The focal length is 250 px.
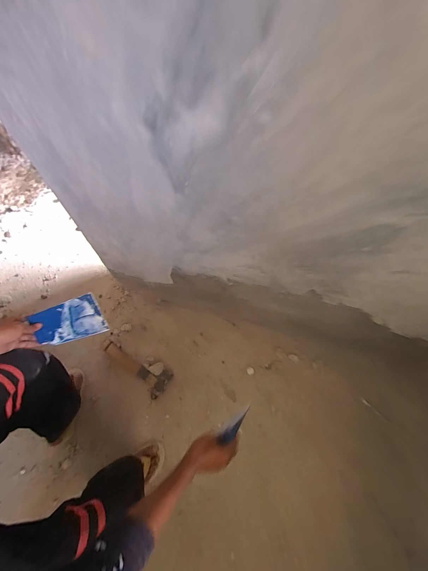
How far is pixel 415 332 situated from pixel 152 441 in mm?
875

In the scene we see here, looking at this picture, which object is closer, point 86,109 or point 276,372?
point 86,109

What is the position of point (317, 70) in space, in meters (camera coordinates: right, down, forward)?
(0.111, -0.230, 0.271)

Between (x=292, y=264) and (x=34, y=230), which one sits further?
(x=34, y=230)

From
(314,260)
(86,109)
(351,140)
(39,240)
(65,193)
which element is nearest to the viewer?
(351,140)

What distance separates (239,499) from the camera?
78.7 centimetres

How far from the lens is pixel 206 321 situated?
103.4 cm

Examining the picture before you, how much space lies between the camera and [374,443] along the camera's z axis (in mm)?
822

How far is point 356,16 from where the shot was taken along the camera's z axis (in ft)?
0.756

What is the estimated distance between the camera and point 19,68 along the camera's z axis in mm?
373

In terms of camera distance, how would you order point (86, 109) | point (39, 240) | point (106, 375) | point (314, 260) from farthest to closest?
point (39, 240), point (106, 375), point (314, 260), point (86, 109)

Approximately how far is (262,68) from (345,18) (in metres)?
0.085

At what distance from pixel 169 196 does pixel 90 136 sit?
0.166m

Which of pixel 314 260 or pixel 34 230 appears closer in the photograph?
pixel 314 260

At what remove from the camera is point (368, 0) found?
0.220m

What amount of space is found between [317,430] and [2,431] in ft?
3.090

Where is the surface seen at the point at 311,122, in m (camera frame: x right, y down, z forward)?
(0.124, -0.206, 0.319)

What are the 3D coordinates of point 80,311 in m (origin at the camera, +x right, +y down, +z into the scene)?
(-0.333, 0.065, 0.631)

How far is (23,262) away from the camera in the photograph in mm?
1157

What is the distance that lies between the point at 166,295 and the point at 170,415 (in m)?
0.455

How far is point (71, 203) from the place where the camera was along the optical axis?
641mm

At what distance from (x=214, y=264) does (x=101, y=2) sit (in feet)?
1.644

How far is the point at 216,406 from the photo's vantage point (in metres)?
0.909
